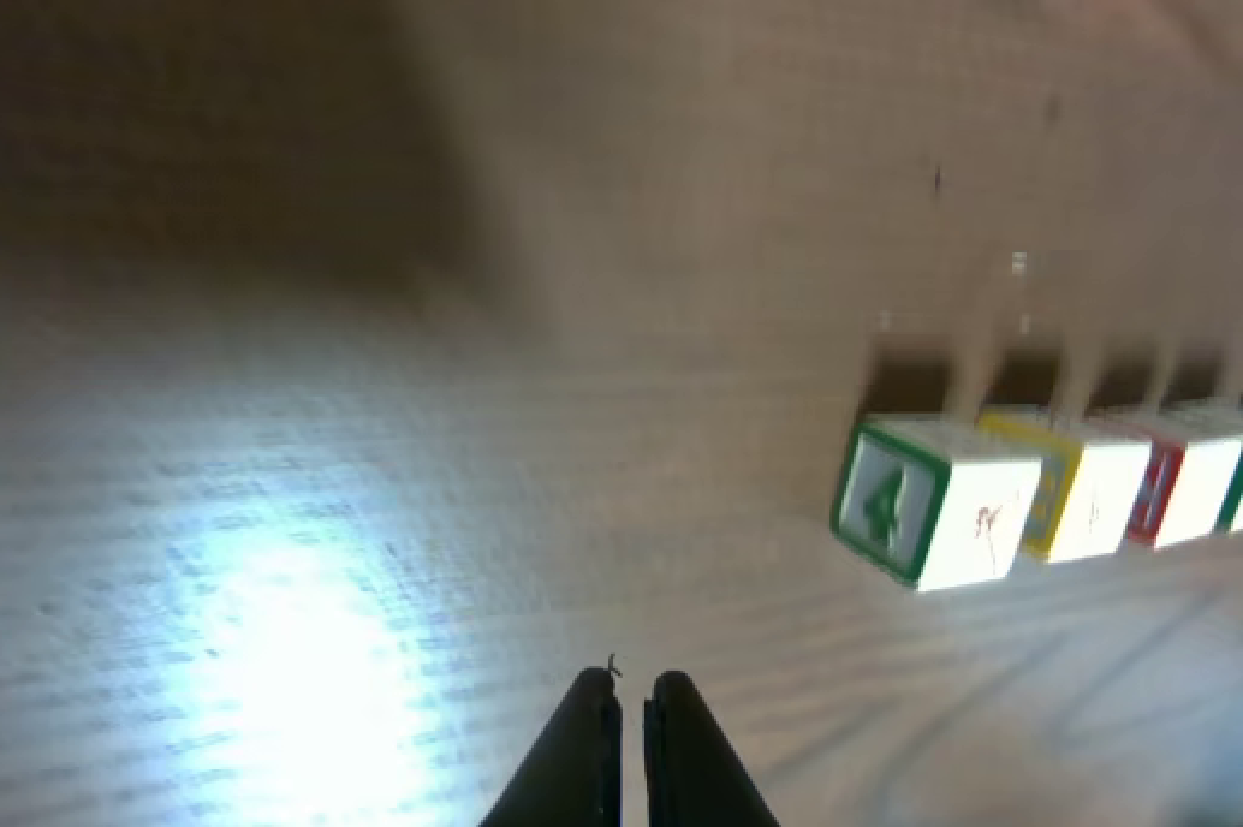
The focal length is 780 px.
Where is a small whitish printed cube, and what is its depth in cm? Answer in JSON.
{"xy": [941, 484], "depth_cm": 16.1}
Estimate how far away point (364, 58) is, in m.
0.109
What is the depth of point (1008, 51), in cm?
16.8
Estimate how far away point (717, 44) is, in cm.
13.4
